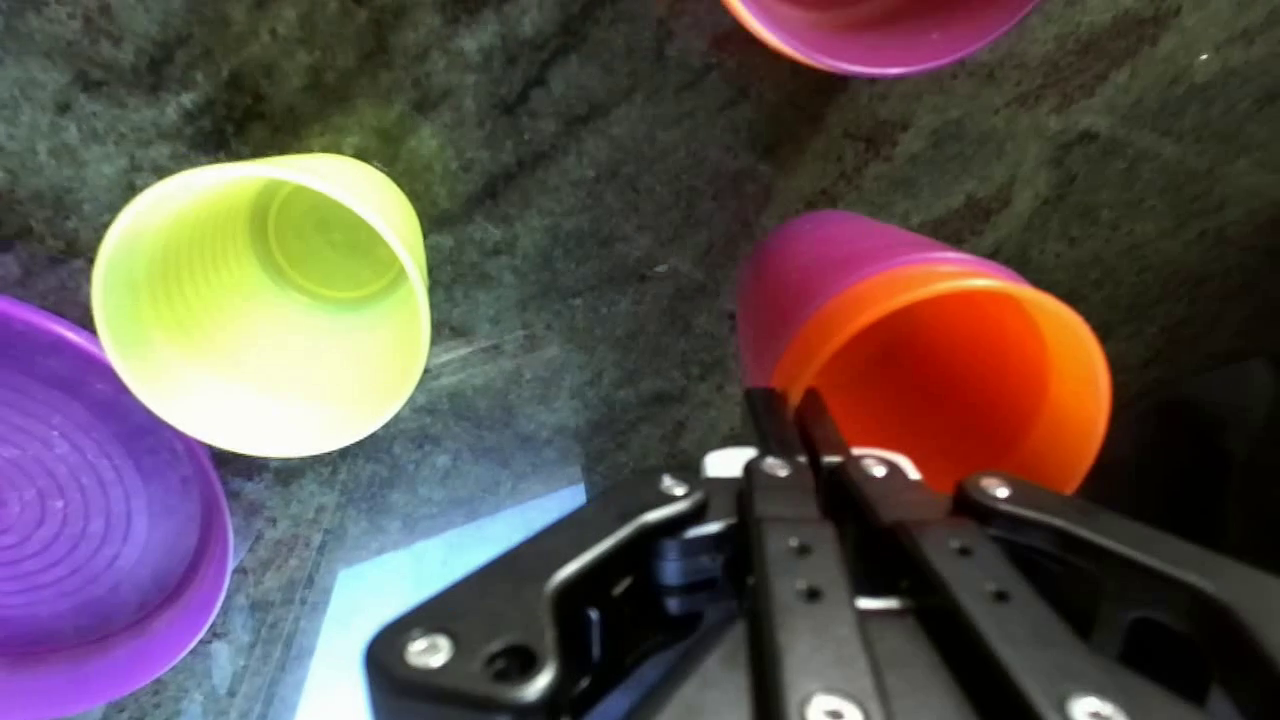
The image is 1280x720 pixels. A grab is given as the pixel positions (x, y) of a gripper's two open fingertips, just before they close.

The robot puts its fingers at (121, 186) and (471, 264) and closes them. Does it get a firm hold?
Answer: Yes

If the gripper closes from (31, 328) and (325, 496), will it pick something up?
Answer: No

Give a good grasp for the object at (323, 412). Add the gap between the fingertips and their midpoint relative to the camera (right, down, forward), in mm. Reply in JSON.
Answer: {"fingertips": [[137, 178], [430, 375]], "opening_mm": 90, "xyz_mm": [-98, -22, 206]}

